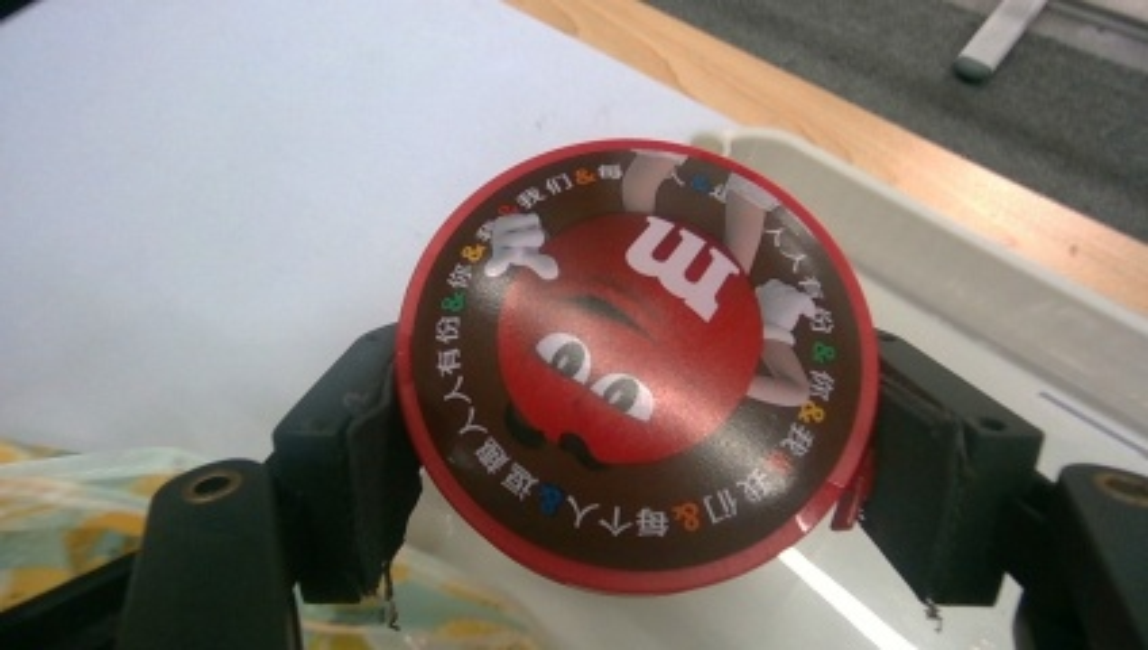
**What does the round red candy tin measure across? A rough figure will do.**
5 centimetres

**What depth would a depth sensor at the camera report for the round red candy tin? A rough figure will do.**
6 centimetres

